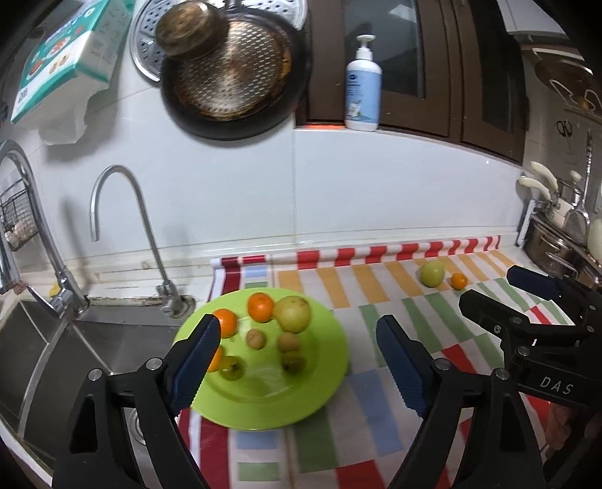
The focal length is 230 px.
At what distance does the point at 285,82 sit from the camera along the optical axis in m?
0.246

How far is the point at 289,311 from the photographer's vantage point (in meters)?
0.275

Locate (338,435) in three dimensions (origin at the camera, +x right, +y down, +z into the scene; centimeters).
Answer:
(4.0, 18.0, 17.9)

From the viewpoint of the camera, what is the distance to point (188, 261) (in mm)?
401

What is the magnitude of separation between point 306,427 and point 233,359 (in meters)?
0.109

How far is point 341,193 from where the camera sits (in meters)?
0.387

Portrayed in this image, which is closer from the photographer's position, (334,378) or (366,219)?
(334,378)

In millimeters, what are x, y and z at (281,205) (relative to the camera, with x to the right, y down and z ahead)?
(-28, -85, 386)

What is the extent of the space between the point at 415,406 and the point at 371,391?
7.58 inches

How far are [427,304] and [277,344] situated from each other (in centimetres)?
25.1

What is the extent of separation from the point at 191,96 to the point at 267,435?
41.6 centimetres

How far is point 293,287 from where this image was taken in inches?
15.27

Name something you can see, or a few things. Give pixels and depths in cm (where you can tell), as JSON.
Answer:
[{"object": "green apple", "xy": [432, 273], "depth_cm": 36.1}, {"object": "green plate", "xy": [324, 384], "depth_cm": 21.9}, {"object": "striped mat", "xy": [376, 433], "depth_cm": 17.6}, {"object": "sink", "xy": [94, 346]}]

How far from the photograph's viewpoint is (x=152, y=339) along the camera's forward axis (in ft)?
0.987

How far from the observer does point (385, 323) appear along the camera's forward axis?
102 mm

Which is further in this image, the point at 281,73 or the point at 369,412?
the point at 281,73

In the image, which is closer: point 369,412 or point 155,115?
point 369,412

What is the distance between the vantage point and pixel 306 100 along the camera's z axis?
35.5 centimetres
